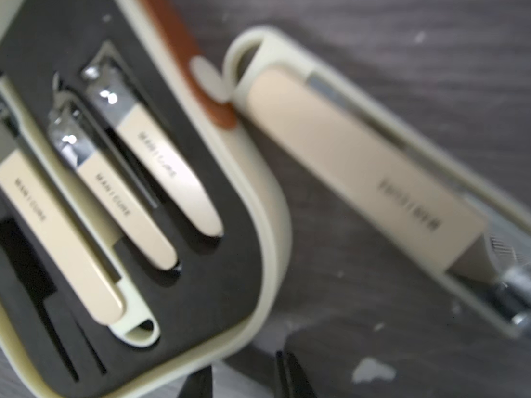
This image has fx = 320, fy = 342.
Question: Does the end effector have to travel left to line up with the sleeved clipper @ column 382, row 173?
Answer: no

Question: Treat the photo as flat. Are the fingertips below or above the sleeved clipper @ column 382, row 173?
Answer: below

